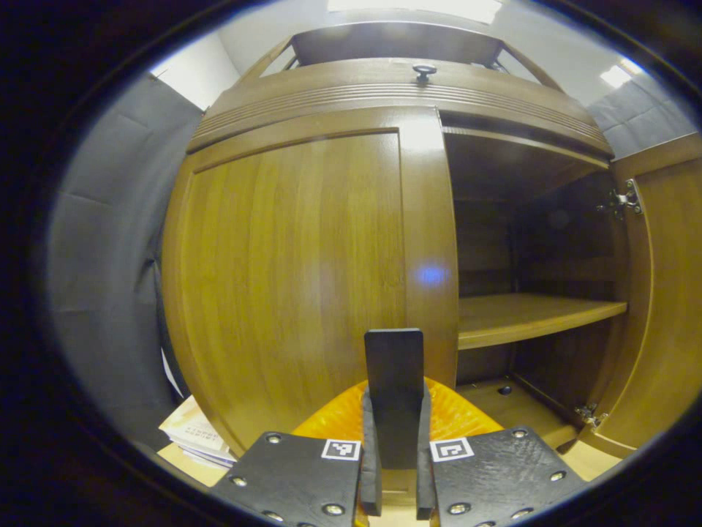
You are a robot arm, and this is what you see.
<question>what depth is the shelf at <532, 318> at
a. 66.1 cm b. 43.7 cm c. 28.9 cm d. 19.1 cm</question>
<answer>d. 19.1 cm</answer>
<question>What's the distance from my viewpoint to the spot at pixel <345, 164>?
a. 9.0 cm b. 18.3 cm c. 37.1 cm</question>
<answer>b. 18.3 cm</answer>
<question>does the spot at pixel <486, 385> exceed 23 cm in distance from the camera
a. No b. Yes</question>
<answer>b. Yes</answer>
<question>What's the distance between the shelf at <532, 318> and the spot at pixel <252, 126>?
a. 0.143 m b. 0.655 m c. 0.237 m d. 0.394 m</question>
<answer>d. 0.394 m</answer>
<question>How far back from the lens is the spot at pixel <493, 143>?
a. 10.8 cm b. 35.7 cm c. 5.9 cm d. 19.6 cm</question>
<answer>d. 19.6 cm</answer>
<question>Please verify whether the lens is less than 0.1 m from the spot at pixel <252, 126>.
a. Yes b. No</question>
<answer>b. No</answer>
